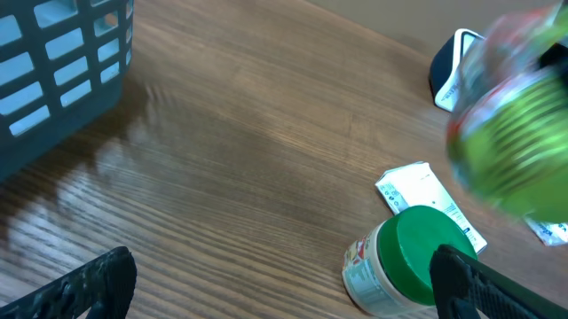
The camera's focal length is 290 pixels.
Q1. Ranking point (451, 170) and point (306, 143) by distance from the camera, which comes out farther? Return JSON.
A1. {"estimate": "point (451, 170)"}

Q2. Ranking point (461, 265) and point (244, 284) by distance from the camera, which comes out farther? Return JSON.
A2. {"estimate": "point (244, 284)"}

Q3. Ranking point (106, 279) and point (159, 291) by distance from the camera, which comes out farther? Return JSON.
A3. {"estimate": "point (159, 291)"}

